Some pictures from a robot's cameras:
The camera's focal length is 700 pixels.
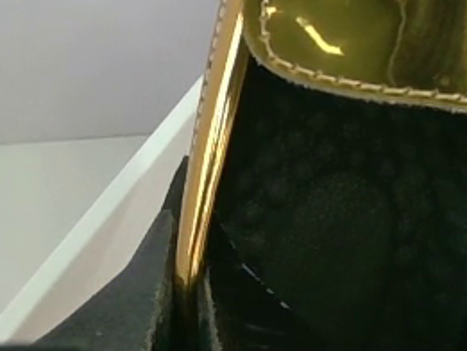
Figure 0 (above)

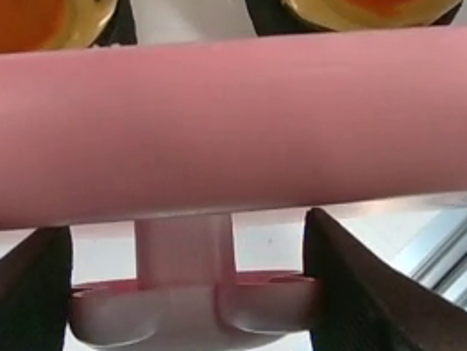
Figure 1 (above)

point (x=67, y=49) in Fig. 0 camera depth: 71 cm.
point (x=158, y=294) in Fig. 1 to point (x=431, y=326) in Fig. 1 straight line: 5 cm.
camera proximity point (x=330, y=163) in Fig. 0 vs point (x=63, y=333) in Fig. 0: Point (x=63, y=333) in Fig. 0.
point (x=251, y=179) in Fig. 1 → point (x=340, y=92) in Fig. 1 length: 2 cm.
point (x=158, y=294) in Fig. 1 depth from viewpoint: 13 cm.
